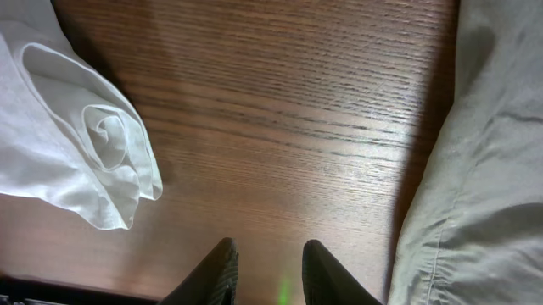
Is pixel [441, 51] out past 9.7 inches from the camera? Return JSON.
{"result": false}

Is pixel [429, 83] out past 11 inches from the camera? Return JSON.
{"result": false}

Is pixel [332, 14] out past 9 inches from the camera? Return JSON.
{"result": false}

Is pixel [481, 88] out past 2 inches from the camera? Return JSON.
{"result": true}

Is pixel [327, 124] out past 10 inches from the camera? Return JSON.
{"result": false}

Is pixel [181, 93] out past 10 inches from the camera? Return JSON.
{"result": false}

